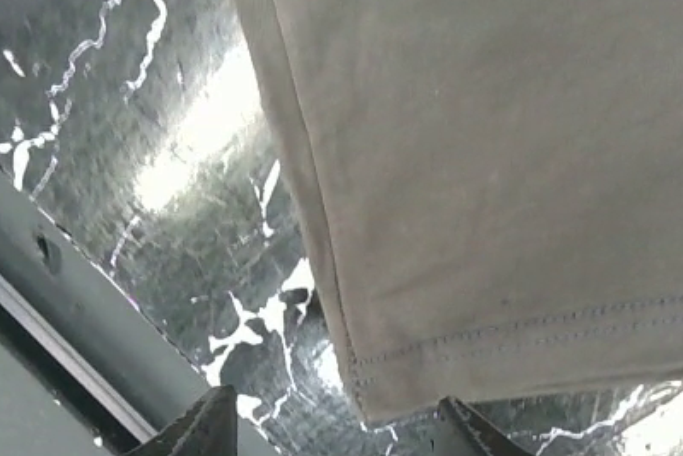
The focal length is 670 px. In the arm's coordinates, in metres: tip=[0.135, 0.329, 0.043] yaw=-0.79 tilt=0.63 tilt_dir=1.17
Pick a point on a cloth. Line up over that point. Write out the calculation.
Cloth: pixel (576, 132)
Going straight down, the gripper lands at: (363, 362)
Error right in the image ≈ 0.048 m
Error up in the image ≈ 0.060 m
Image right, in the arm's axes = (cos(yaw), sin(yaw)) = (cos(-0.79), sin(-0.79)) = (0.704, -0.710)
Image up, in the arm's axes = (-sin(yaw), cos(yaw)) = (0.710, 0.704)
Move = error right × image right + error up × image up = 0.048 × (0.704, -0.710) + 0.060 × (0.710, 0.704) = (0.076, 0.008) m
Goal = tip + move = (0.135, 0.329) + (0.076, 0.008) = (0.211, 0.337) m
Length of the move = √(0.076² + 0.008²) = 0.076 m
Lined up before moving (within 0.02 m)? 0.076 ≥ 0.02, so no
